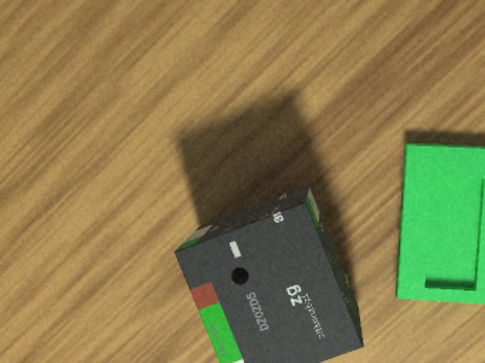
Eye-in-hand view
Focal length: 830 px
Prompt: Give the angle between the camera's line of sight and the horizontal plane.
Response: 81 degrees

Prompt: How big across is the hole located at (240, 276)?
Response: 0.7cm

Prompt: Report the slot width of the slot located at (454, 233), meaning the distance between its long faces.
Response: 2.2cm

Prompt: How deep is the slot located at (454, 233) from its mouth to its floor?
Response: 0.6cm

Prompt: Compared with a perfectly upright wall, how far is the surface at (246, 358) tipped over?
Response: 90 degrees

